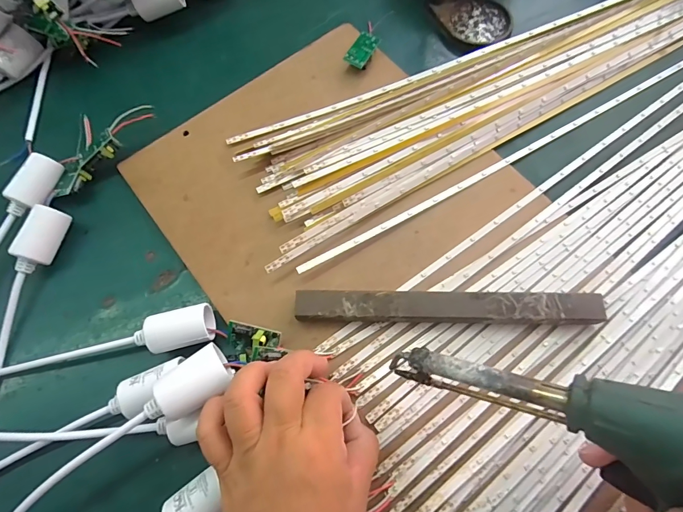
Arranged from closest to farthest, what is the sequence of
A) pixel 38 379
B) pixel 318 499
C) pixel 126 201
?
pixel 318 499, pixel 38 379, pixel 126 201

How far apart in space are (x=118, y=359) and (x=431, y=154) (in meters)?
0.30

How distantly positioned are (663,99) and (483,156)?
17.1 centimetres

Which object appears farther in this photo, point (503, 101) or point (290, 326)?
point (503, 101)

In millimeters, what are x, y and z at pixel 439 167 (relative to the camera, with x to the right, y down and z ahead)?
(82, -75, 326)

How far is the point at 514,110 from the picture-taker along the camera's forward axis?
1.112 ft

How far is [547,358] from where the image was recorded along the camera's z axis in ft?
0.91

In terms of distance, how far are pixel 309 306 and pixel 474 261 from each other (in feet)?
0.44

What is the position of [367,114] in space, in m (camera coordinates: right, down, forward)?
(0.023, -0.123, 0.337)

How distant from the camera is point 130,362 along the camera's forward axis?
291mm

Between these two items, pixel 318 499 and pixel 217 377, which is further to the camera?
pixel 217 377

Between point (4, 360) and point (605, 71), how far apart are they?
0.55 m

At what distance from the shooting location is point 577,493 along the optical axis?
0.827 ft

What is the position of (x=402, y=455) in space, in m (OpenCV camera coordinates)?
(0.041, 0.135, 0.261)

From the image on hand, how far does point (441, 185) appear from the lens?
12.75 inches

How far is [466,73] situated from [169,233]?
0.29 meters

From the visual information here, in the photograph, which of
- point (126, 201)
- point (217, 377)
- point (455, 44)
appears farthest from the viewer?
point (455, 44)

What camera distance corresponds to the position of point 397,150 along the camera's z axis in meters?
0.33

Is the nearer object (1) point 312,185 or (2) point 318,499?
(2) point 318,499

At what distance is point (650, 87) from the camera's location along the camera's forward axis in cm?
34.9

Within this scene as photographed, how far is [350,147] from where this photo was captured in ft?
1.09

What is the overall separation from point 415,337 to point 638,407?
0.463 feet

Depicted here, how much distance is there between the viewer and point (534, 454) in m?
0.26
